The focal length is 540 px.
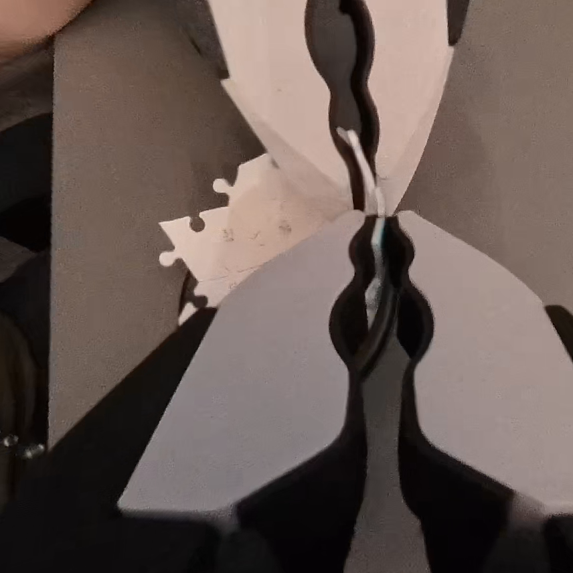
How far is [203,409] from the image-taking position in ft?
0.269

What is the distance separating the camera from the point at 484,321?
8.8cm

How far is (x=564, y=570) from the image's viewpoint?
57 millimetres

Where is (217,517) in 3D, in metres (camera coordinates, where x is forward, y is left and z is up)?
(0.068, 0.007, -0.027)

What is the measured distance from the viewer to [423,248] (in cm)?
10.9

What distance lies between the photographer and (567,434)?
2.69 inches

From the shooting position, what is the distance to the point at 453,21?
0.437ft

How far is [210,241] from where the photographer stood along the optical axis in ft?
0.723

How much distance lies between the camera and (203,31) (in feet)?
0.431

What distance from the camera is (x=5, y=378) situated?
1.317ft
